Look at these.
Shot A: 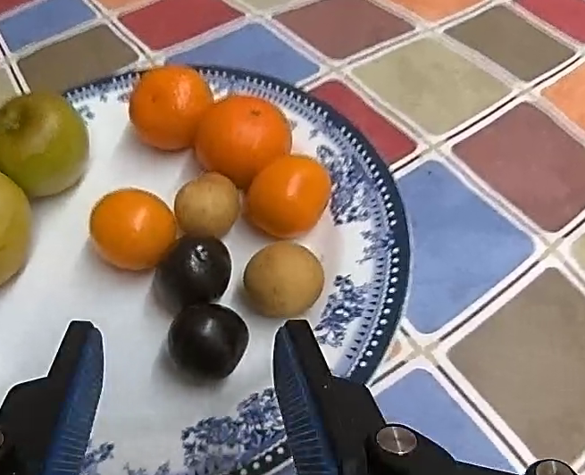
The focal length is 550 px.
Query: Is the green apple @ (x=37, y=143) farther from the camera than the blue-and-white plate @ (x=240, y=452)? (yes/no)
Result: Yes.
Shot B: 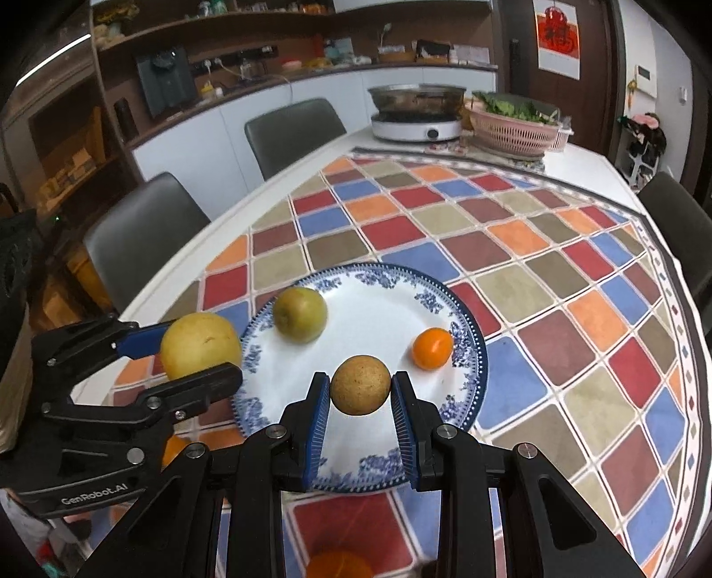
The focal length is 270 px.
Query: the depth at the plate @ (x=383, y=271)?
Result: In this image, the depth of the plate @ (x=383, y=271) is roughly 27.9 cm.
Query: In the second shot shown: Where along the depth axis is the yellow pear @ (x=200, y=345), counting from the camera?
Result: The picture puts the yellow pear @ (x=200, y=345) at a depth of 11.5 cm.
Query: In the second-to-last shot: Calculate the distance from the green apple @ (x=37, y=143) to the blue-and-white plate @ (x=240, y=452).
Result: As the crow flies, the green apple @ (x=37, y=143) to the blue-and-white plate @ (x=240, y=452) is 14.9 cm.
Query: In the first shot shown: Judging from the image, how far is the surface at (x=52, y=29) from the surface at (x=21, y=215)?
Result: The 3D distance between the surface at (x=52, y=29) and the surface at (x=21, y=215) comes to 21.1 cm.
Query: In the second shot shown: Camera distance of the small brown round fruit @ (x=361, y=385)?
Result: The distance from the camera to the small brown round fruit @ (x=361, y=385) is 11.0 cm.
